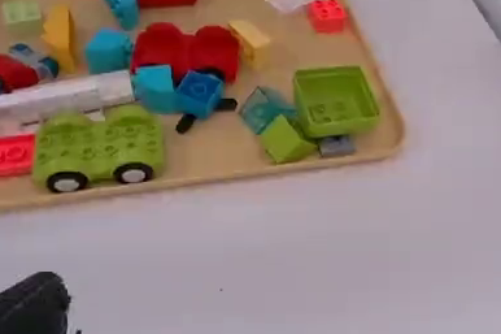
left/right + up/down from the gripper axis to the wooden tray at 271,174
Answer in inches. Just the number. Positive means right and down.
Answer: (-1.3, 6.4)
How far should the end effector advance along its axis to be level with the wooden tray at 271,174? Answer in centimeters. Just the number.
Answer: 29.3
